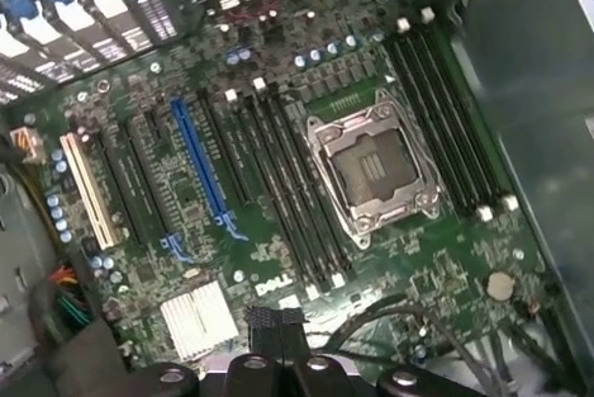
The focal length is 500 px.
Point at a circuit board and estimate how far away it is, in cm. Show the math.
Pixel: (204, 168)
Opposite edges: (100, 298), (472, 104)
Span in the image = √((472 − 100)² + (298 − 104)²) = 420 px
Physical span ≈ 30.8 cm
Distance from the camera = focal length × physical span / span in the image = 500 × 30.8 / 420 = 36.7 cm
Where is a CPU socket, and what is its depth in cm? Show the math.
Pixel: (379, 171)
Opposite edges: (354, 113), (398, 219)
Span in the image = √((398 − 354)² + (219 − 113)²) = 115 px
Physical span ≈ 8.3 cm
Distance from the camera = focal length × physical span / span in the image = 500 × 8.3 / 115 = 36.1 cm
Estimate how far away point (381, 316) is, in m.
0.350
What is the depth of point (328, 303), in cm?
35.8
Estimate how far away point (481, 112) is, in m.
0.372
